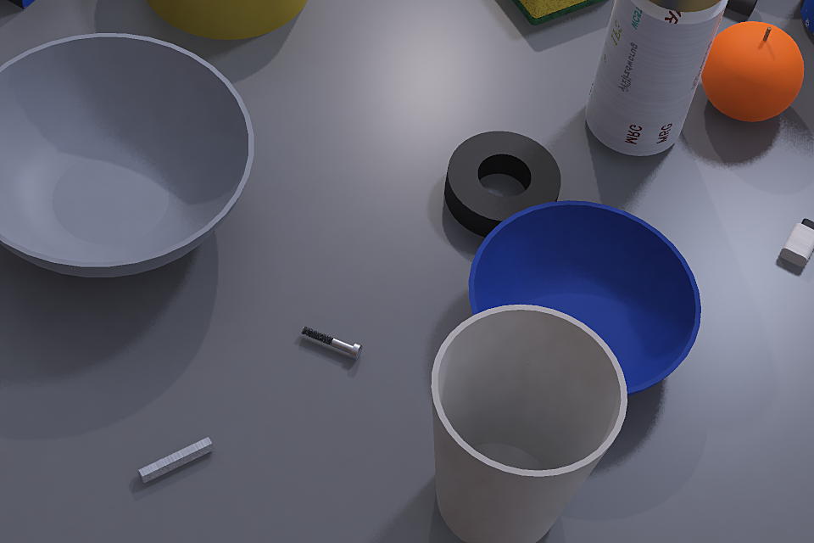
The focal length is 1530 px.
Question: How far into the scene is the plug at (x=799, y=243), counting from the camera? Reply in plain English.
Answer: From where the picture was taken, the plug at (x=799, y=243) is about 90 cm away.

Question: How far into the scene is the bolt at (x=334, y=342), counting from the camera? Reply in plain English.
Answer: From where the picture was taken, the bolt at (x=334, y=342) is about 84 cm away.

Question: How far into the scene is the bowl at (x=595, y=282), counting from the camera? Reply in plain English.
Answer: From where the picture was taken, the bowl at (x=595, y=282) is about 88 cm away.

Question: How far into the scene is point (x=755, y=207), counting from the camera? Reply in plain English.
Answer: From where the picture was taken, point (x=755, y=207) is about 93 cm away.

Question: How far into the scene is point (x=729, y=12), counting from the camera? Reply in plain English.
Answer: From where the picture was taken, point (x=729, y=12) is about 102 cm away.

